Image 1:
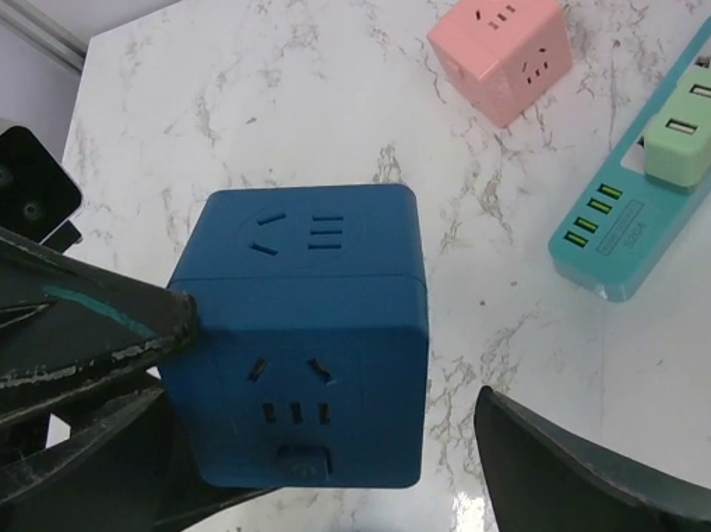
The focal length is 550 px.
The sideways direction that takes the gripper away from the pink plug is left.
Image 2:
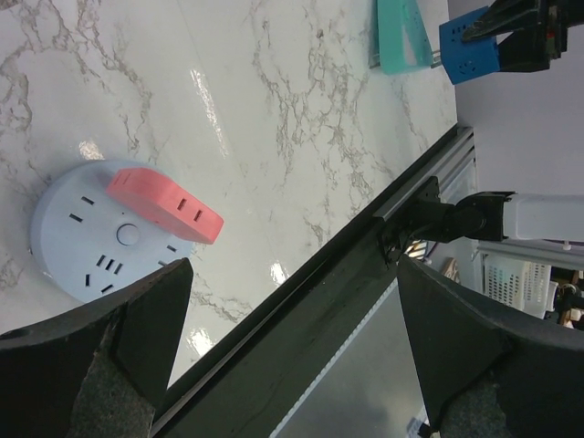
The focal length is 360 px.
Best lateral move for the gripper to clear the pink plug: right.
